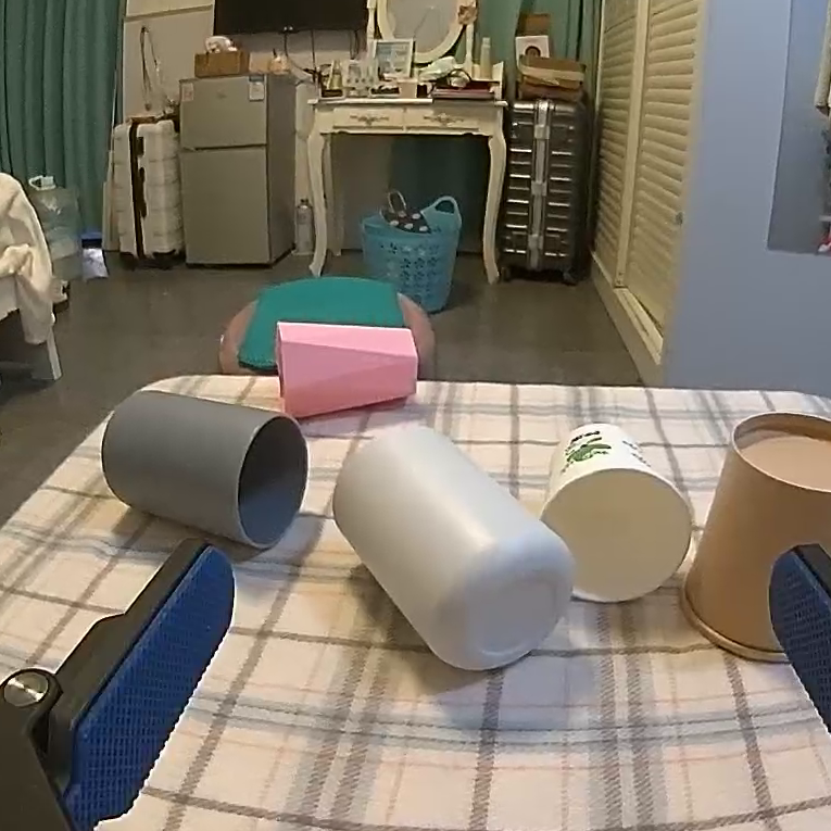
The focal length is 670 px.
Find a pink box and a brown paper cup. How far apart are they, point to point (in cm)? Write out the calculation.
Pink box: pixel (334, 367), depth ~ 45.1 cm
Brown paper cup: pixel (797, 480), depth ~ 25.8 cm
Difference across the image ~ 24.3 cm
Depth difference = 45.1 - 25.8 = 19.3 cm
Distance = sqrt(difference across the image**2 + depth difference**2) = sqrt(24.3**2 + 19.3**2) = 31.0 cm
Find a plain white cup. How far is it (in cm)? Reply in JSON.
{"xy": [622, 519], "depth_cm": 29.3}
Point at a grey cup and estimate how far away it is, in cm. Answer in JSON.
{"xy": [212, 466], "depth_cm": 30.0}
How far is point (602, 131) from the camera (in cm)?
257.9
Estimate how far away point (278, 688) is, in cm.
24.4
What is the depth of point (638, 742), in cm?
22.7
